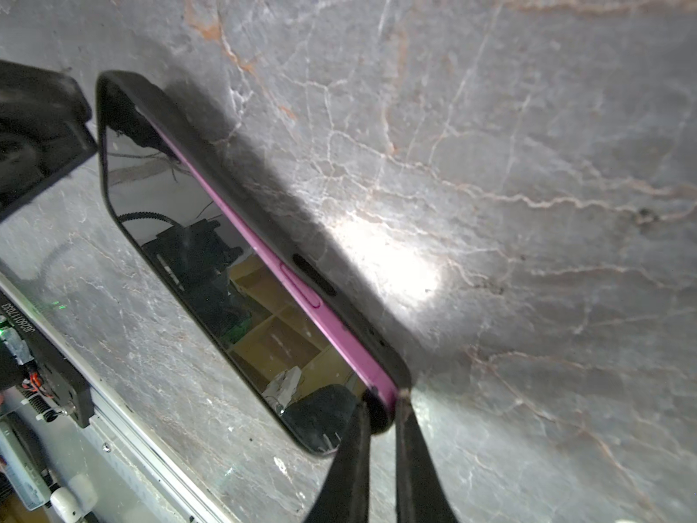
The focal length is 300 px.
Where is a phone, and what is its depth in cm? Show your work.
Position in the image: (311, 356)
Endpoints: (97, 118), (378, 432)
Size in the image = √((378 − 97)² + (432 − 118)²) = 421 px
Physical size ≈ 14.9 cm
Distance from the camera = focal length × physical size / size in the image = 300 × 14.9 / 421 = 10.6 cm
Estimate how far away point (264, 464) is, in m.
0.175
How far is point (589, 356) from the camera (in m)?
0.076
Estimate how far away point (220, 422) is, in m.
0.183
